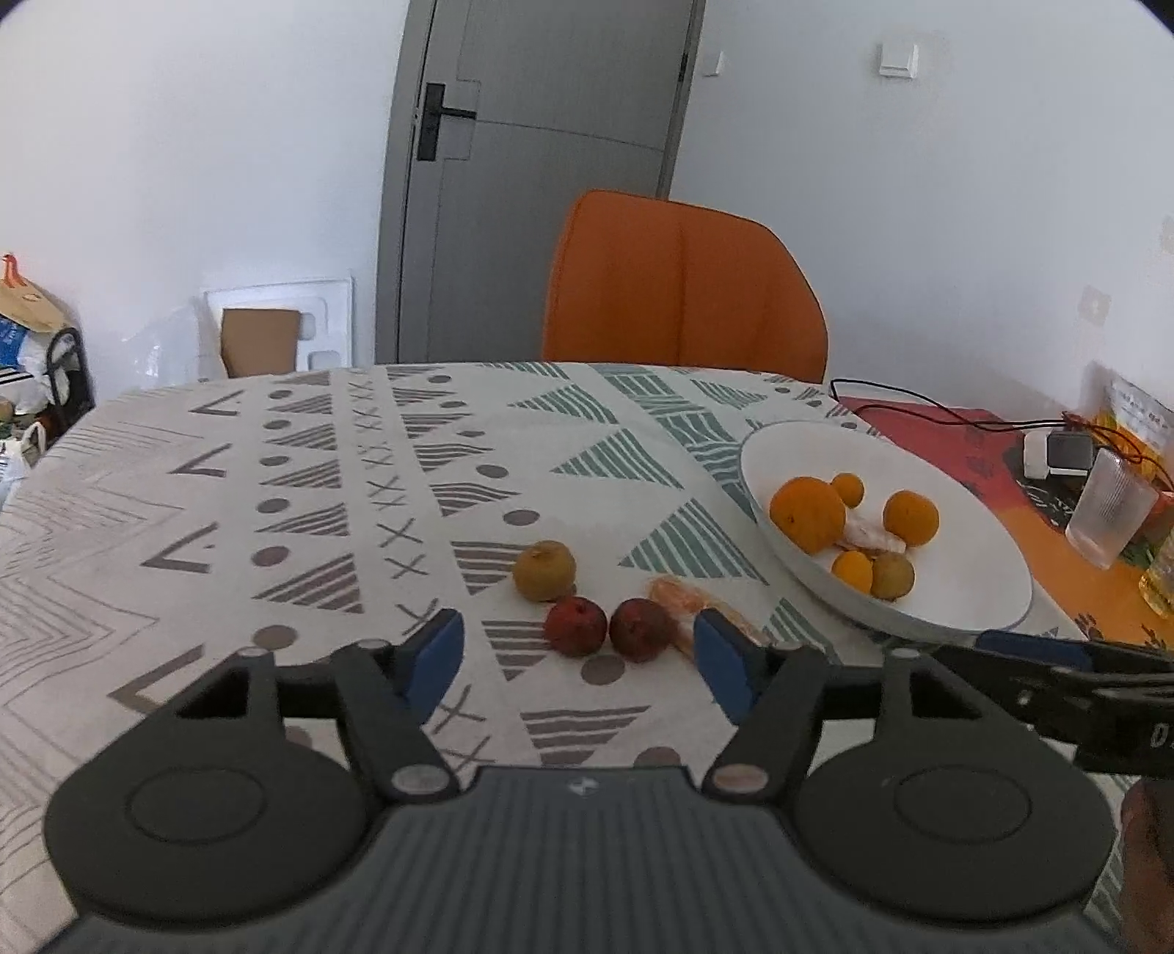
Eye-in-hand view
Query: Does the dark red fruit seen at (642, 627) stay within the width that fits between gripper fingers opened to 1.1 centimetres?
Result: No
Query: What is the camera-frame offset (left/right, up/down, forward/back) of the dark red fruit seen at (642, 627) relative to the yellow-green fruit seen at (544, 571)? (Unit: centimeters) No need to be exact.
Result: Right: 4 centimetres, then down: 2 centimetres, then back: 2 centimetres
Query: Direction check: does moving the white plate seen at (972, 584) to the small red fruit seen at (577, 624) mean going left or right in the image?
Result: Left
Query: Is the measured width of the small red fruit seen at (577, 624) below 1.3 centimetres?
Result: No
